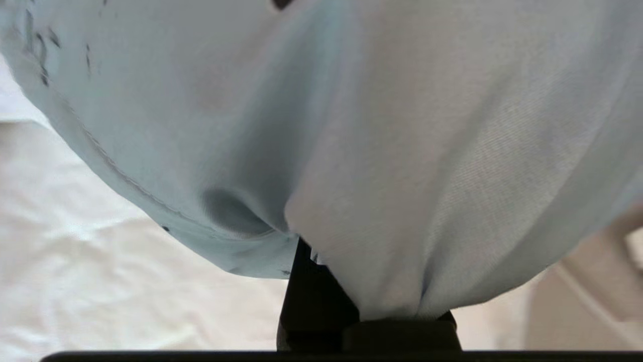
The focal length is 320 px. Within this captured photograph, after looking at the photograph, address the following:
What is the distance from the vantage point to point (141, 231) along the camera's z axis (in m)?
0.44

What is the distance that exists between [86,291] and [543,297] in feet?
1.93

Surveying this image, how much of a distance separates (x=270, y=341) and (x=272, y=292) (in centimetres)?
5.5

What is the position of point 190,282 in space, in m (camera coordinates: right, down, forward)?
(-0.169, 0.127, 0.415)

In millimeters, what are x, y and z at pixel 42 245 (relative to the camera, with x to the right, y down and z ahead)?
(-402, 89, 465)

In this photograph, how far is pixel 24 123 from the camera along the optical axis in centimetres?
51.3

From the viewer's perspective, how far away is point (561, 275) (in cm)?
40.0

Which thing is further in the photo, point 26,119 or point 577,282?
point 26,119

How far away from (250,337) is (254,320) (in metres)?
0.02

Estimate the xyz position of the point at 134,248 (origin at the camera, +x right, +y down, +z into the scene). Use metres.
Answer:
(-0.254, 0.087, 0.439)

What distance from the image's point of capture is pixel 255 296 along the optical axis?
39.6 centimetres

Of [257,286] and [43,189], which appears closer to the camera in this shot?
[257,286]

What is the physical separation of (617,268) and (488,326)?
0.17 meters

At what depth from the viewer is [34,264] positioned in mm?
459

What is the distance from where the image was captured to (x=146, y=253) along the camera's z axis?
0.43m

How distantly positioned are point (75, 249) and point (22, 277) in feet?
0.27

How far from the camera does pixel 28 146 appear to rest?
0.51 metres

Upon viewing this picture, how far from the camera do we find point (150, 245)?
436 millimetres

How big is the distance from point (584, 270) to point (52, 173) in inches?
29.38

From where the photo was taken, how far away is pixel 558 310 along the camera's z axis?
394 mm

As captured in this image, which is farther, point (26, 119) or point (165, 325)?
point (26, 119)
